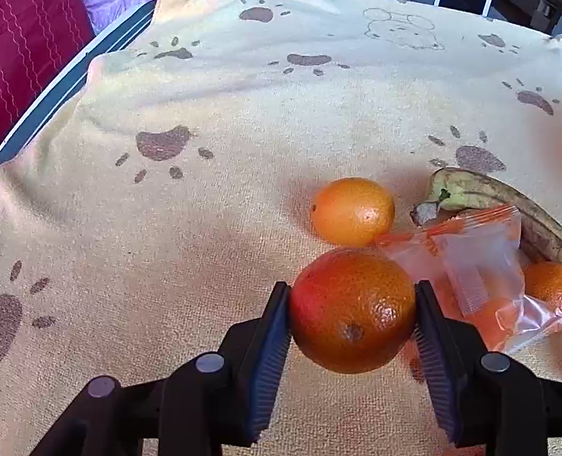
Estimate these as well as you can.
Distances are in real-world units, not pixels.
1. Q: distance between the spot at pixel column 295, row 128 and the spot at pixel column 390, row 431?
About 210 mm, straight-line.
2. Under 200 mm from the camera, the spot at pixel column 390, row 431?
Yes.
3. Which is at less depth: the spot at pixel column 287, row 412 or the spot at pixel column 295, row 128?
Pretty sure it's the spot at pixel column 287, row 412.
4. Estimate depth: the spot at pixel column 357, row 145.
The camera is 265 mm from the spot at pixel column 357, row 145.
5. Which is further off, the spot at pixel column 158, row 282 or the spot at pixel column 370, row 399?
It would be the spot at pixel column 158, row 282.
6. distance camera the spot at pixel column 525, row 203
Estimated at 199 mm.
